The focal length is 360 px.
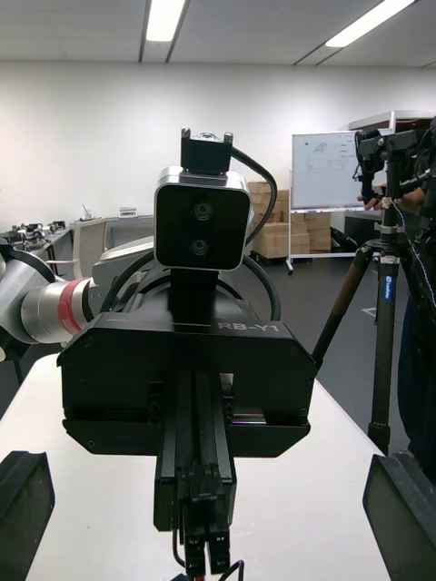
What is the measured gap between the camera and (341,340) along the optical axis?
9.057ft

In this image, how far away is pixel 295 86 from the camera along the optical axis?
489.9cm

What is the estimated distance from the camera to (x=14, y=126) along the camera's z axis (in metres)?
4.36

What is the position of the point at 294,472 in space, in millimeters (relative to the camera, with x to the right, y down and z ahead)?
(136, 301, 589)

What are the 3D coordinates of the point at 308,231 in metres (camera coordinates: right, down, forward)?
(1.335, -0.835, 4.996)

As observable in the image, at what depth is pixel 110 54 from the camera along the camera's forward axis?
429.7cm

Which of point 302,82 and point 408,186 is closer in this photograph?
point 408,186

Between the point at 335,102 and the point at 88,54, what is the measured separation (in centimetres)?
334.5

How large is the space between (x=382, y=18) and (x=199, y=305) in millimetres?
5077

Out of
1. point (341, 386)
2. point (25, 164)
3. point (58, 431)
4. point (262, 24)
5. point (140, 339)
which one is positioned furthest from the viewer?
point (25, 164)

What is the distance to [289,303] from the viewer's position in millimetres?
3561

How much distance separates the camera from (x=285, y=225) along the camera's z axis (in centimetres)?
491.4

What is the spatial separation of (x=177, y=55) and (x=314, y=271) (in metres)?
3.25

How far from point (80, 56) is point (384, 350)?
5.01m

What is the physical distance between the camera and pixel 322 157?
4.35m

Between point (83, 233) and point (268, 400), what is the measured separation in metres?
2.94

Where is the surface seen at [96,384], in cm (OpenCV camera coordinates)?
(-5.1, 4.1, 15.7)

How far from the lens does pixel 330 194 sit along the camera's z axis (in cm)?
446.3

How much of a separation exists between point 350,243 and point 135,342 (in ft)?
17.98

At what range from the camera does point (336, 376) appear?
2264mm

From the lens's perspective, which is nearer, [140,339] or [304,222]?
[140,339]

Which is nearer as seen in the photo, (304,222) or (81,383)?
(81,383)

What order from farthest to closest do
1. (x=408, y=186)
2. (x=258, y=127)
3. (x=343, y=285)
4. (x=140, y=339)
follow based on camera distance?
(x=258, y=127)
(x=343, y=285)
(x=408, y=186)
(x=140, y=339)
